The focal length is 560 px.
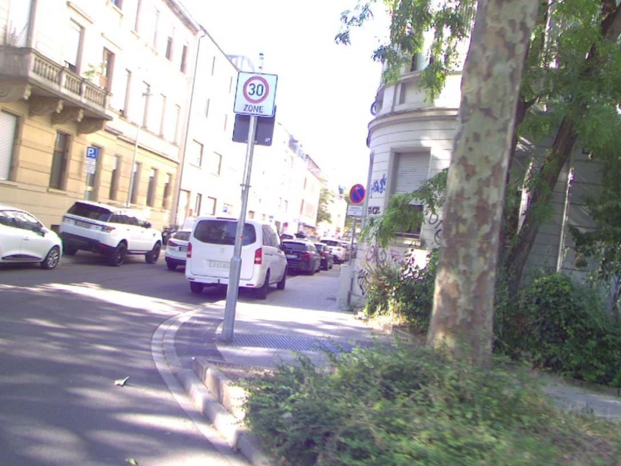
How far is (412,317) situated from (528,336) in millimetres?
1851

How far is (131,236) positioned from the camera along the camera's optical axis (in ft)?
59.0

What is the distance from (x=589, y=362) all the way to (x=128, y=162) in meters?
23.1

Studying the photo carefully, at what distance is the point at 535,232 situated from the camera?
33.3 ft

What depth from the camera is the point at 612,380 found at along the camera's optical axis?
7652mm

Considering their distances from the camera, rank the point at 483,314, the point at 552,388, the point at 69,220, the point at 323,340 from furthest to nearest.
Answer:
the point at 69,220, the point at 323,340, the point at 552,388, the point at 483,314

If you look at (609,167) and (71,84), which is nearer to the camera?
(609,167)

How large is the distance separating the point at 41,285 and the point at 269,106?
644cm

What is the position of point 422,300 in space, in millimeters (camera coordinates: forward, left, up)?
(9099, -1738, -1028)

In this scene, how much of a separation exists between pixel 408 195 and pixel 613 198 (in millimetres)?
4194

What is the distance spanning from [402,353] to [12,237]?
9045 mm

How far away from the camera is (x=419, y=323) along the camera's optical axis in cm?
954

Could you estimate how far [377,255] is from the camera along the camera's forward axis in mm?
11605

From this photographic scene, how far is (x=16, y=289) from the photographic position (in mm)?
9971

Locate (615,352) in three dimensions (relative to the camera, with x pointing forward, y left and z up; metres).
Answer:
(7.63, -3.87, -1.47)

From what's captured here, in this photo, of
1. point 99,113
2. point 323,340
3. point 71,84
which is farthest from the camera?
point 99,113

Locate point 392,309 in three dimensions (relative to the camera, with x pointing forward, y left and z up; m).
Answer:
(10.52, -1.48, -1.34)

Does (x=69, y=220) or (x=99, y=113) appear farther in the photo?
(x=99, y=113)

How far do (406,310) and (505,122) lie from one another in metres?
6.24

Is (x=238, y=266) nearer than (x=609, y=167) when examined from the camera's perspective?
No

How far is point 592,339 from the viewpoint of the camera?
7.83m

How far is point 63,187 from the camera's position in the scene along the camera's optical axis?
66.3 feet

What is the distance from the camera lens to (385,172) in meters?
12.9
